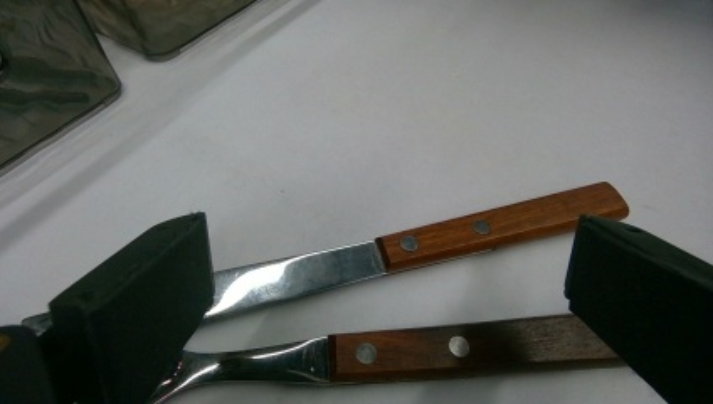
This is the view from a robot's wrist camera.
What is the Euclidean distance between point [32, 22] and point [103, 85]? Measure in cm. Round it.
3cm
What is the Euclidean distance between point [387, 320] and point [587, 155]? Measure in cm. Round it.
12cm
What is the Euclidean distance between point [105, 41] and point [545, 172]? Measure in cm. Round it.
23cm
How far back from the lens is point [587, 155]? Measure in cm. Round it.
17cm
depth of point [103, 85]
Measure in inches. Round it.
6in
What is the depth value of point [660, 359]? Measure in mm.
65mm
